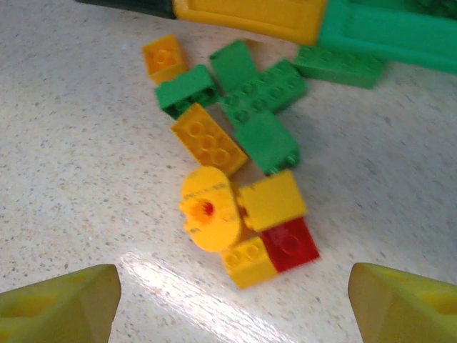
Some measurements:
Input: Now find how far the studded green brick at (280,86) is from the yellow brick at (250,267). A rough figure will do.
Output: 137 mm
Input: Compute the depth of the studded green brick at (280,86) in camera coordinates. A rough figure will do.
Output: 216 mm
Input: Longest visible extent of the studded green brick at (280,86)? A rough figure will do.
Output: 64 mm
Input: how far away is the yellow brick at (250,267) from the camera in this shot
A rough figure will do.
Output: 194 mm
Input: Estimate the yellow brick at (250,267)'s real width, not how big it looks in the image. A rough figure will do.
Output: 31 mm
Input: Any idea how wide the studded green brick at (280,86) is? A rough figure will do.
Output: 32 mm
